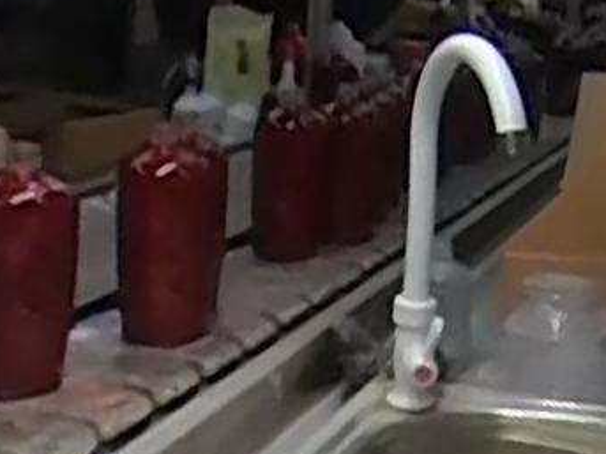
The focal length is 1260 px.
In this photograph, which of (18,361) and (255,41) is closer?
(18,361)

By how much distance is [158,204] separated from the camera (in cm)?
114.5

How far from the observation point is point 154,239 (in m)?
1.155

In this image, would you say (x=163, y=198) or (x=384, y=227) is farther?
(x=384, y=227)

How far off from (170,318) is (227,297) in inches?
3.62

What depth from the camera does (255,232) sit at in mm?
1611

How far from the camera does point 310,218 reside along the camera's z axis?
1579 mm

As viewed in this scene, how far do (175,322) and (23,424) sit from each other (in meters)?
0.235

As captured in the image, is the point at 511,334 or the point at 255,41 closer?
the point at 511,334

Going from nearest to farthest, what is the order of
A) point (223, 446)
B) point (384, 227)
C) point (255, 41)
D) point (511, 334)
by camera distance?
point (223, 446), point (511, 334), point (384, 227), point (255, 41)

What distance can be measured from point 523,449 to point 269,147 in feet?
1.963

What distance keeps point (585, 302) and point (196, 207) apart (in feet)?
1.196

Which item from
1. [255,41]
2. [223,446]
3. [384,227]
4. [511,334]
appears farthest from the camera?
[255,41]

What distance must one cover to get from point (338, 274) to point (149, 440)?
0.493 m

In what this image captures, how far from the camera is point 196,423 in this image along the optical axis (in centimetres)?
98.2

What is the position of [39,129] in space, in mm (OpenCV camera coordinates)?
(-384, -143, 1897)

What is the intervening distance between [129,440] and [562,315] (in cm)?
39.7

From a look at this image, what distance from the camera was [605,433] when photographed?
1.015 m

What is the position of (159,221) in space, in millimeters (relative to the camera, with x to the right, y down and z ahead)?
(-127, -5, 1147)

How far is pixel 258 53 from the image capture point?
2464 mm

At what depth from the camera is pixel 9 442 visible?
0.924 m

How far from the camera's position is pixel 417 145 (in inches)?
40.06

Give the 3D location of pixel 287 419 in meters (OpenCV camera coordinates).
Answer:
(-0.013, 0.165, 1.092)
